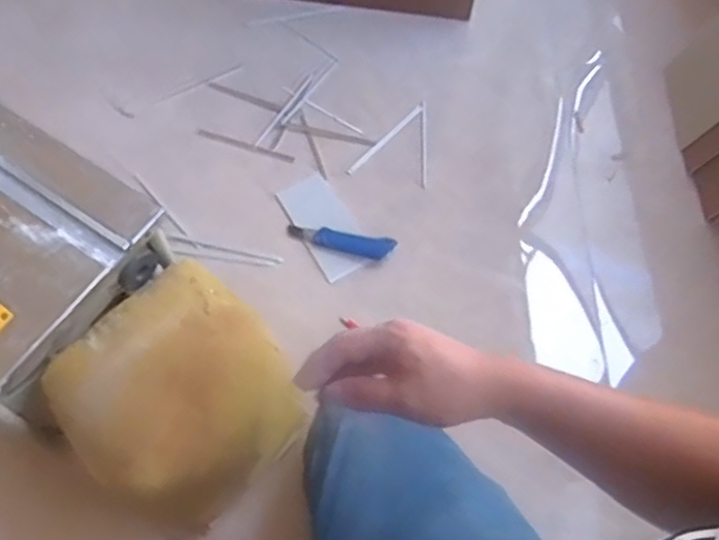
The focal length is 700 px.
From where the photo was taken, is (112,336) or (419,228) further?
(419,228)

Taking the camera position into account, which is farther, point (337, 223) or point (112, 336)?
point (337, 223)

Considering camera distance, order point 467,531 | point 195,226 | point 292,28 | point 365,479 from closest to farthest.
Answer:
point 467,531 → point 365,479 → point 195,226 → point 292,28

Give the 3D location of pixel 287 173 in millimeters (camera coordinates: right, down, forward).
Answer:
(-121, -161, 1164)

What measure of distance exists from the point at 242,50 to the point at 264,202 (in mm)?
384

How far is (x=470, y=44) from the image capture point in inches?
51.91

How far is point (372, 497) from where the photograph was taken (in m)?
0.747

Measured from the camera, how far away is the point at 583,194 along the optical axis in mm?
1210

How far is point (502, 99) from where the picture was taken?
52.15 inches

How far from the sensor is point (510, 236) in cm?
117.5

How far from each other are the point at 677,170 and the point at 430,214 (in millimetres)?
432

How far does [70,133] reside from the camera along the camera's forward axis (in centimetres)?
117.2

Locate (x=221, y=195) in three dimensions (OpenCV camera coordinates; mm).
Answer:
(-228, -123, 1145)

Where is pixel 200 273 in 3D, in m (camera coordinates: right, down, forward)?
(-0.198, 0.003, 0.869)

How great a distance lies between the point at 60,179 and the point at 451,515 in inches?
23.05

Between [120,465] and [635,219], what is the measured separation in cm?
91.8

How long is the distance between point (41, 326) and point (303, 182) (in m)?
0.521

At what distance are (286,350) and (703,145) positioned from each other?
0.768 m

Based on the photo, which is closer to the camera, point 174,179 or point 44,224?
point 44,224

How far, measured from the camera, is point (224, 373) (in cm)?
79.6

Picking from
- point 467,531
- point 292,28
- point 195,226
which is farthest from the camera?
point 292,28

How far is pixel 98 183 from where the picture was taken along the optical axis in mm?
832

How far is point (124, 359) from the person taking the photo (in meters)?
0.782
